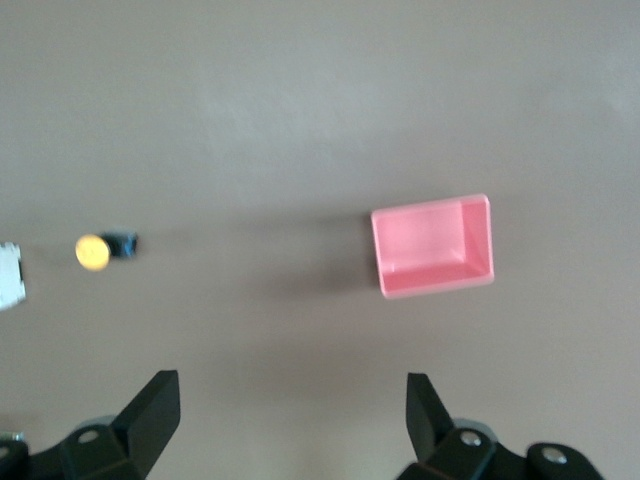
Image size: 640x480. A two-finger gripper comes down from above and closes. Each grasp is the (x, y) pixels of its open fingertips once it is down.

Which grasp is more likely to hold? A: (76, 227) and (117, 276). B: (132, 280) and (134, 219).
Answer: A

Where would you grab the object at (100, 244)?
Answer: [[94, 226], [117, 267]]

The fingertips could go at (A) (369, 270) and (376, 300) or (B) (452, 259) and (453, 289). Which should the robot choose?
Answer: B

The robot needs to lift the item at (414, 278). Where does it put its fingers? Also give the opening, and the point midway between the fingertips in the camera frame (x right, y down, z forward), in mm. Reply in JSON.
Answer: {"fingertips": [[449, 261], [450, 289]], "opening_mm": 41, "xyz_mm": [178, 48, 541]}

